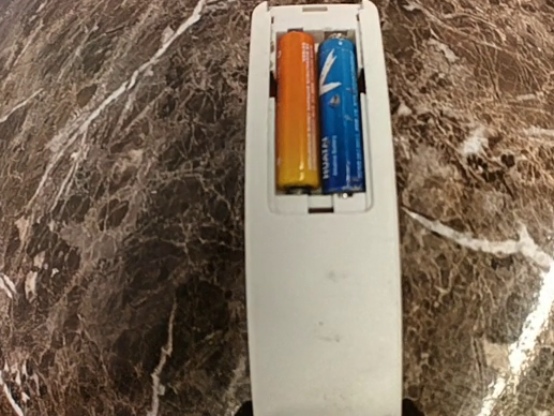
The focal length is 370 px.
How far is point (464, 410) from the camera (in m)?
0.111
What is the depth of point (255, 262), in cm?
8.1
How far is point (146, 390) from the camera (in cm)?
13.0
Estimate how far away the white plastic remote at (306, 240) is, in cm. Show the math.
Real size ≈ 3.4 cm
Opposite edges: (244, 242), (398, 238)
Size in pixels = sqrt((398 - 244)^2 + (242 - 238)^2) = 154 px
Distance = focal length * real size / size in pixels = 370 * 3.4 / 154 = 8.2 cm
